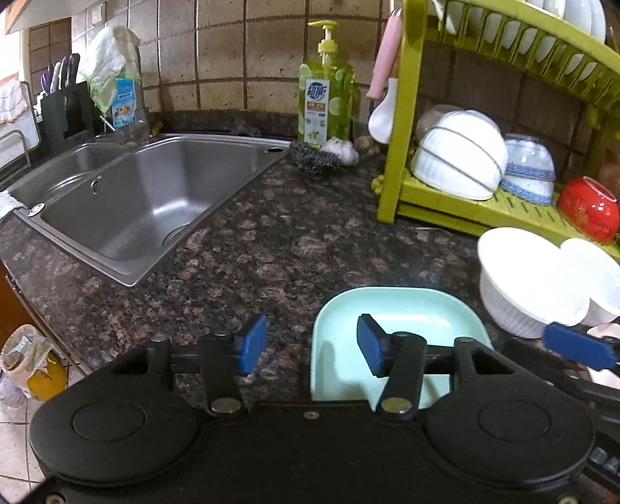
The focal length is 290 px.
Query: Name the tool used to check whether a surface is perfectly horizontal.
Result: A spirit level
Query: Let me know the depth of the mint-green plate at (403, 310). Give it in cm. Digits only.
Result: 22.5
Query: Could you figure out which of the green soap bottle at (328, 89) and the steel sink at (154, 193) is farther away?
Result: steel sink
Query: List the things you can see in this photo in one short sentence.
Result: There is a sink, a soap bottle, a dish rack, several bowls, a mint-green plate, a knife block and black gripper parts with blue tips.
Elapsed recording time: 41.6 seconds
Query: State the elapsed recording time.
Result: 41.6 seconds
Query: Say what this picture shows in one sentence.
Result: It shows a kitchen counter beside a sink, with dishes and a drying rack, seen from behind a black gripper.
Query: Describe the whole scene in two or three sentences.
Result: A dark speckled kitchen counter runs along a tiled wall, with a metal sink on the left and a green dish rack holding bowls on the right. A pump bottle stands against the wall, and a mint-green plate and white bowls sit near the front. Black gripper parts with blue tips reach in from the bottom.
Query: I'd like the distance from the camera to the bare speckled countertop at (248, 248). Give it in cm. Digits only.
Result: 31.1
